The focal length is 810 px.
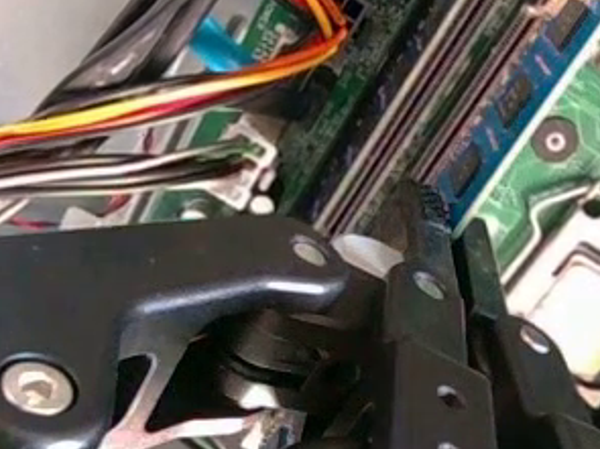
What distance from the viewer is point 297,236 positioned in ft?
0.398

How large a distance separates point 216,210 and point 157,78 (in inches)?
2.52

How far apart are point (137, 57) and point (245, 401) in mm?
72

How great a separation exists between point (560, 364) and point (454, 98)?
3.65 inches

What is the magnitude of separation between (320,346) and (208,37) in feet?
0.246

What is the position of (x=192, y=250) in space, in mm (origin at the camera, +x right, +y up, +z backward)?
(-14, -4, -106)

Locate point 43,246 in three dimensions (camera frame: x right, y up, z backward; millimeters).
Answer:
(-29, -3, -94)

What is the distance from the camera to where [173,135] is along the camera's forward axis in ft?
0.708

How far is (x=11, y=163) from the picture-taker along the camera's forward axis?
16.4 centimetres

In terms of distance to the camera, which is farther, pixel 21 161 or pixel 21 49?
pixel 21 49

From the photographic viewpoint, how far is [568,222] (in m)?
0.210

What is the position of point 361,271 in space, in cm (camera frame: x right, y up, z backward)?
(1.0, -0.8, -13.0)

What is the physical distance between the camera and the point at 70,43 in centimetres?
22.6

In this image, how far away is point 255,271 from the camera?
4.26 inches

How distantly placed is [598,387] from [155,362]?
0.172 m

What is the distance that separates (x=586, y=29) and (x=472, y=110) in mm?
38

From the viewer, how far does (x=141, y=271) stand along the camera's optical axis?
3.85 inches

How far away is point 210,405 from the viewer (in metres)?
0.113

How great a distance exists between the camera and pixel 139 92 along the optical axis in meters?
0.159

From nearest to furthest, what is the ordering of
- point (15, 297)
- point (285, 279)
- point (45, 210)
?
point (15, 297)
point (285, 279)
point (45, 210)

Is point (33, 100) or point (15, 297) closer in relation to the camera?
point (15, 297)

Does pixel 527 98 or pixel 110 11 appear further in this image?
pixel 110 11

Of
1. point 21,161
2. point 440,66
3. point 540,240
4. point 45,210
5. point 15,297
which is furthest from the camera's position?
point 45,210
